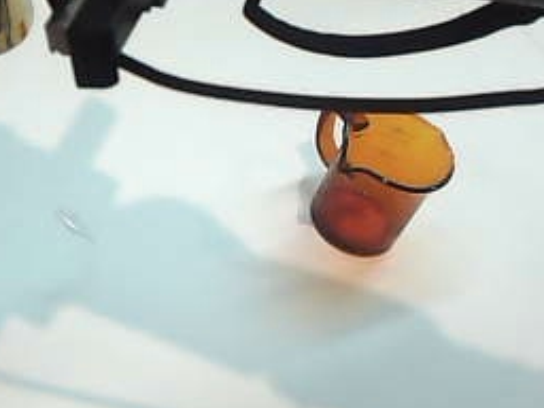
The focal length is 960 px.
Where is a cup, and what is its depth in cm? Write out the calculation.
Location: (385, 160)
Edges: (320, 182), (439, 188)
Size in the image = √((439 - 320)² + (188 - 182)²) = 119 px
Physical size ≈ 6.0 cm
Depth = focal length × physical size / size in the image = 960 × 6.0 / 119 = 48.4 cm
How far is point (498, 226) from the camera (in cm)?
55.1
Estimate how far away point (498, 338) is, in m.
0.50
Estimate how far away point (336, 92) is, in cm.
59.6
